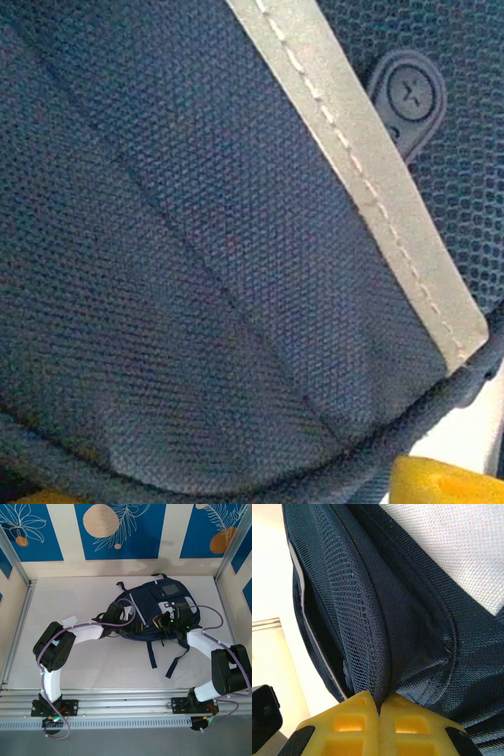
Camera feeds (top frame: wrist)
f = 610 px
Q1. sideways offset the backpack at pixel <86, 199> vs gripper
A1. Left by 0.022 m

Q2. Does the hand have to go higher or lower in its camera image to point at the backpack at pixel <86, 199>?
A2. Up

